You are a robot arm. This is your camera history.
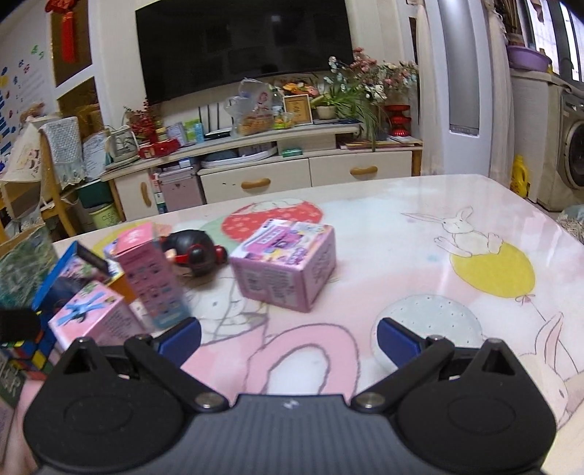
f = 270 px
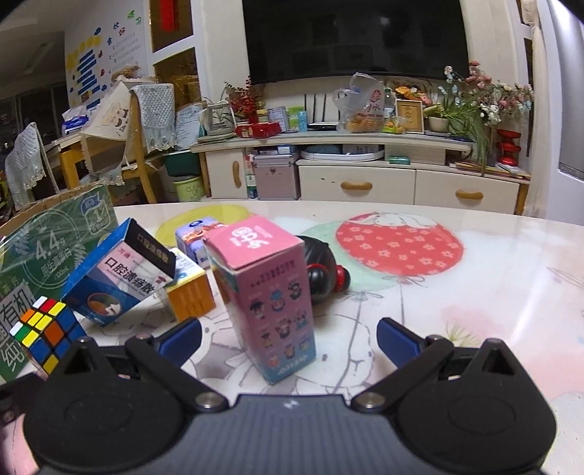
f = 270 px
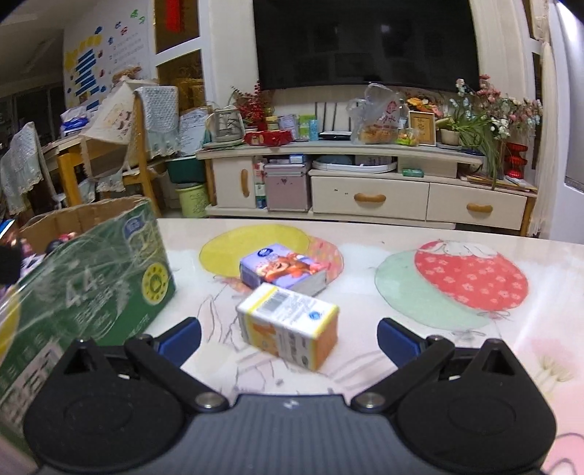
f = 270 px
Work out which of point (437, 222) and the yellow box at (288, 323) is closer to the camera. That's the yellow box at (288, 323).
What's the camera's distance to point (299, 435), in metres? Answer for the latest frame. Its depth is about 0.046 metres.
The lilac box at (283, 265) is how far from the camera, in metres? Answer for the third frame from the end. Approximately 0.207 metres.
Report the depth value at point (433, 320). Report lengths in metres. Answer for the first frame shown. Maybe 0.193 metres.
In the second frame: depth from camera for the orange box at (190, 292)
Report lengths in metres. I'd estimate 0.194 metres.
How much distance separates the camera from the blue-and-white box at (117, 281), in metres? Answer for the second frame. It's 0.167 metres away.
